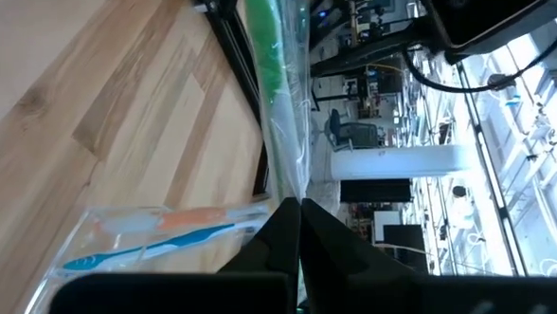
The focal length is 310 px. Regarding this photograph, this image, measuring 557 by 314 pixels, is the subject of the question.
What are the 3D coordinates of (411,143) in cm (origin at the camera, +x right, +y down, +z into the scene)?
(216.1, -21.5, 505.2)

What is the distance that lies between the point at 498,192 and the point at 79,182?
508.9 centimetres

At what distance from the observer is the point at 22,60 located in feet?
0.691

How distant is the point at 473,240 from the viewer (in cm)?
421.9

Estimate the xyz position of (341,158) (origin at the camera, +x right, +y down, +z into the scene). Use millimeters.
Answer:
(1015, 31, 5011)

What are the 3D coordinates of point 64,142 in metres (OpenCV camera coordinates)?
(-0.170, -0.011, 0.238)

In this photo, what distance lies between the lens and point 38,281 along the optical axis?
21.4 centimetres

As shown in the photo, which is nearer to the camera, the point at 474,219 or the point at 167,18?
the point at 167,18

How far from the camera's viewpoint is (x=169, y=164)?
36.2cm

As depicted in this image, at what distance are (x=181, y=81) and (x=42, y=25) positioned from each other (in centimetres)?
17.6

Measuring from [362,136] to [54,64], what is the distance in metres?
5.176

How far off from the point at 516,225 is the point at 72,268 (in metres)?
5.007

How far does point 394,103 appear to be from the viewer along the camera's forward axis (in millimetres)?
5198

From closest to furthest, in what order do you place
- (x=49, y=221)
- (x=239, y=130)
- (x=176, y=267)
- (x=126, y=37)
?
(x=49, y=221) → (x=126, y=37) → (x=176, y=267) → (x=239, y=130)

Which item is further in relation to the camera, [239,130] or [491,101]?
[491,101]

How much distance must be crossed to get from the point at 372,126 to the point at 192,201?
16.422 ft

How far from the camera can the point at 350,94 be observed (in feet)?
17.665

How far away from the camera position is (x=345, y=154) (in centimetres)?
501.8

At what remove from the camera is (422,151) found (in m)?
4.749

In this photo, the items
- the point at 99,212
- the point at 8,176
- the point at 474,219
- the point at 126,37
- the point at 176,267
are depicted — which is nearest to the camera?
the point at 8,176

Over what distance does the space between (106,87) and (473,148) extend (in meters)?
5.279

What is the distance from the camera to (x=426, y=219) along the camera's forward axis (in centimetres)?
460.9

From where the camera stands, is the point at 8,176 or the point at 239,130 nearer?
the point at 8,176
